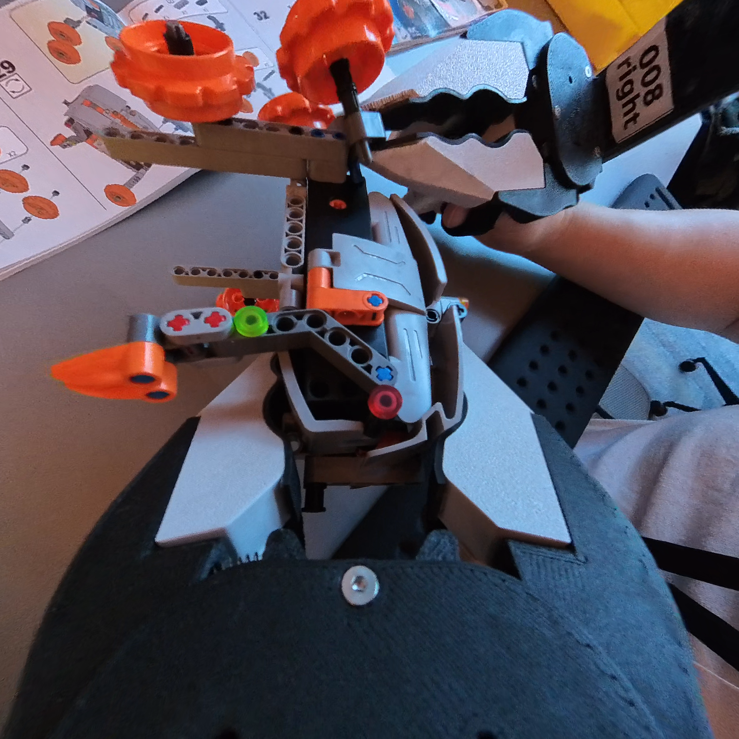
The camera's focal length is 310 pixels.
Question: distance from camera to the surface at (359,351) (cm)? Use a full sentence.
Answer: The depth of the surface at (359,351) is 8.3 centimeters.

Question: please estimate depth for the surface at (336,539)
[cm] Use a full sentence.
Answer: The surface at (336,539) has a depth from the camera of 19.3 centimeters.

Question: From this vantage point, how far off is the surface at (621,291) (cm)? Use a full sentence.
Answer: Relative to the camera, the surface at (621,291) sits at a depth of 28.1 centimeters.

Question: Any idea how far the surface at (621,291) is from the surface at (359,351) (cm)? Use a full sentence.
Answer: Measured in 3D, the distance from the surface at (621,291) to the surface at (359,351) is 31.1 centimeters.

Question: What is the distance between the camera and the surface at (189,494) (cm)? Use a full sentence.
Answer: The picture puts the surface at (189,494) at a depth of 6.9 centimeters.

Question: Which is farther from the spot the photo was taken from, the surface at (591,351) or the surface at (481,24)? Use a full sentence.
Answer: When the surface at (591,351) and the surface at (481,24) are compared by camera distance, the farther is the surface at (591,351).

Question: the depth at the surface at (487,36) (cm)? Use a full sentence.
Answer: The surface at (487,36) is at a depth of 13.6 centimeters.

